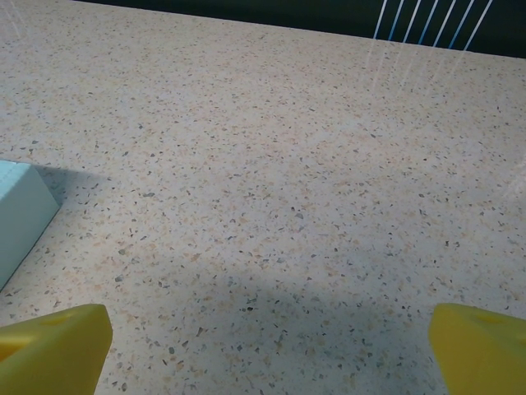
Q: left/right distance from the fingertips to the box at 20,214
Answer in a sentence.
A: The left-right offset of the box at 20,214 with respect to the end effector is 5.3 inches left.
Q: How far ahead of your fingertips is the box at 20,214, counting only the way the gripper faces? Answer in a sentence.
A: Ignoring sideways offset, the box at 20,214 is ahead of the fingertips along the gripper's axis by 3.3 inches.
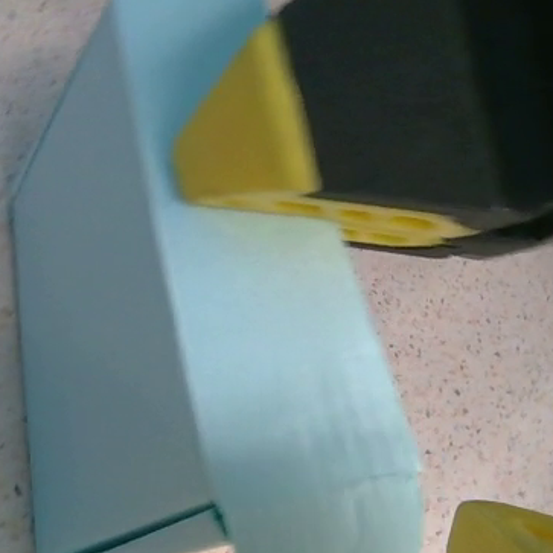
Q: left/right distance from the fingertips to the paper box at 107,329
Answer in a sentence.
A: The left-right offset of the paper box at 107,329 with respect to the end effector is 1.0 inches left.
Q: How far ahead of your fingertips is the paper box at 107,329, counting only the way the gripper faces? Answer in a sentence.
A: Ignoring sideways offset, the paper box at 107,329 is ahead of the fingertips along the gripper's axis by 2.8 inches.
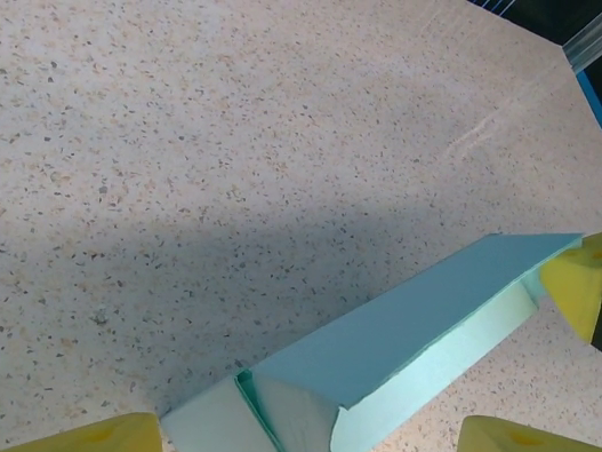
Q: left/right distance from the fingertips to the box at 394,356
Answer in a sentence.
A: The left-right offset of the box at 394,356 with respect to the end effector is 0.9 inches right.
Q: How far ahead of your fingertips is the box at 394,356, counting only the way the gripper faces? Answer in a sentence.
A: Ignoring sideways offset, the box at 394,356 is ahead of the fingertips along the gripper's axis by 1.2 inches.
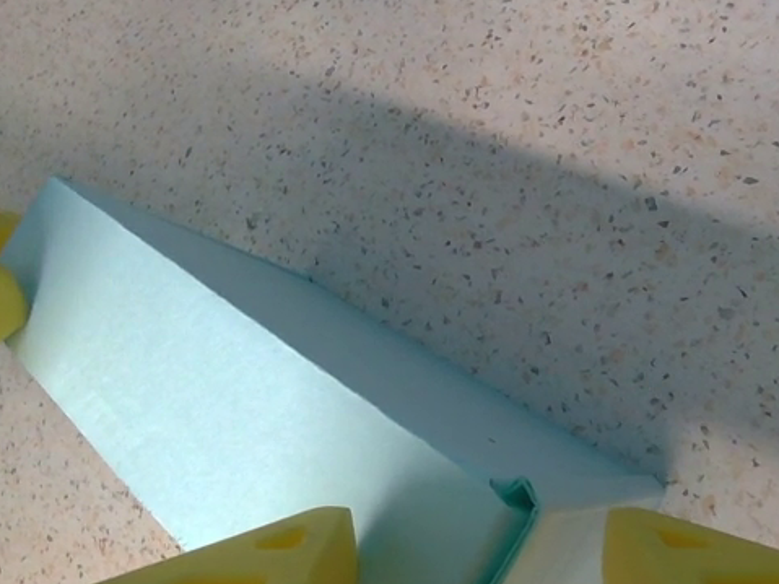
Q: left/right distance from the fingertips to the paper box at 257,412
Answer in a sentence.
A: The left-right offset of the paper box at 257,412 with respect to the end effector is 1.5 inches left.
Q: How far ahead of your fingertips is the paper box at 257,412, counting only the way the gripper faces? Answer in a sentence.
A: Ignoring sideways offset, the paper box at 257,412 is ahead of the fingertips along the gripper's axis by 0.9 inches.
